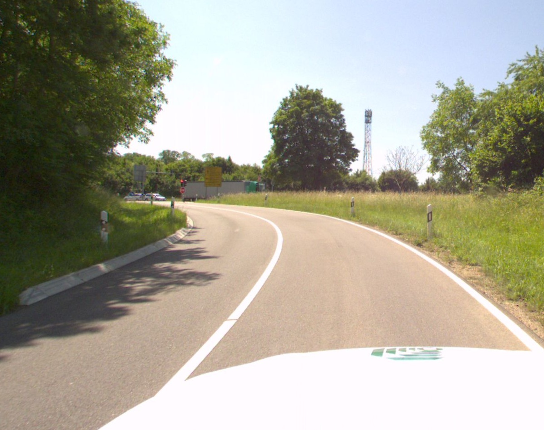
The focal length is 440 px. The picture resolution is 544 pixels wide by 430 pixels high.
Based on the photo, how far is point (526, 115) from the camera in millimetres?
18141

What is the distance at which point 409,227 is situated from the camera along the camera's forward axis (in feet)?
45.7

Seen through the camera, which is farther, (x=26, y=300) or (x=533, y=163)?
(x=533, y=163)

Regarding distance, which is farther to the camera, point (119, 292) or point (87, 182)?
point (87, 182)

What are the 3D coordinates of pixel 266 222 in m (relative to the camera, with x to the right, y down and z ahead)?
(-0.03, 0.31, 19.53)

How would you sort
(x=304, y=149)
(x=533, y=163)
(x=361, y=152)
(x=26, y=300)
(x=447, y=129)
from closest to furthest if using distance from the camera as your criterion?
1. (x=26, y=300)
2. (x=533, y=163)
3. (x=447, y=129)
4. (x=304, y=149)
5. (x=361, y=152)

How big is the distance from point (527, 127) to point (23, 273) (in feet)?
61.4

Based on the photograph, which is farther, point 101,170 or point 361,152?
point 361,152

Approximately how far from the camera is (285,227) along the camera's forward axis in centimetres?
1687

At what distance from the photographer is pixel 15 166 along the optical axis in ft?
48.1

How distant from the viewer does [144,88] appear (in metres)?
23.9

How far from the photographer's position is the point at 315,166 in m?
54.9

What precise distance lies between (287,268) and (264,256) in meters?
1.68

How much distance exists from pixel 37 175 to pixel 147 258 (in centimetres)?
761

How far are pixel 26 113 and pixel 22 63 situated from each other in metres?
2.10

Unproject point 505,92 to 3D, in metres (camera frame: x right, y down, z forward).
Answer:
(13.58, -7.09, 23.04)

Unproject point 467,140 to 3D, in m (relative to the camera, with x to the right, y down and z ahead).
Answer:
(13.11, -4.88, 27.34)

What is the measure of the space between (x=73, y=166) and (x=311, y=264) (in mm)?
11216

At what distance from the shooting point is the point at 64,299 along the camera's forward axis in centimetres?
745

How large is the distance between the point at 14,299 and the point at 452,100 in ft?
83.7

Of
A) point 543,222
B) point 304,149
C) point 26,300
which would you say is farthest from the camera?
point 304,149

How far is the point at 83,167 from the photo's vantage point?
17.8 metres

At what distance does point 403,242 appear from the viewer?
11149 mm
